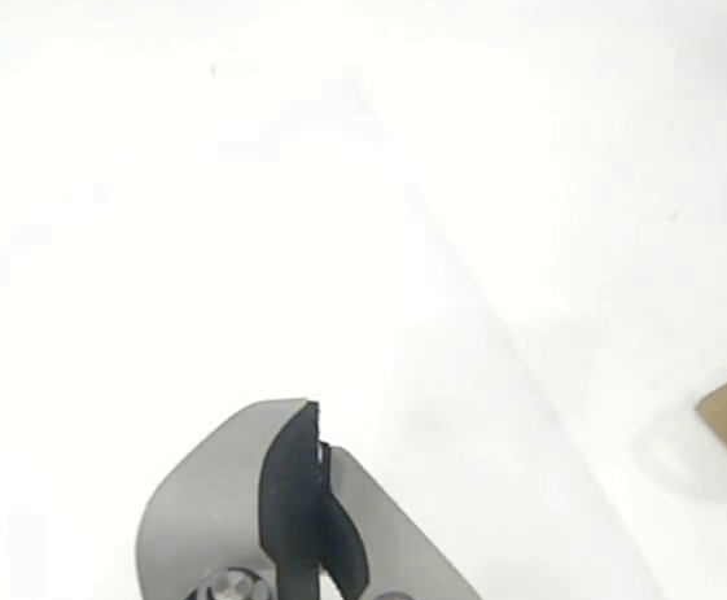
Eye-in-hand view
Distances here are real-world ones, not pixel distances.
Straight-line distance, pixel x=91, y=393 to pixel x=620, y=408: 19.8 cm.
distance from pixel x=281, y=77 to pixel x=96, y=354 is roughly 14.5 cm
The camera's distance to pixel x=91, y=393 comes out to 23.1 cm.
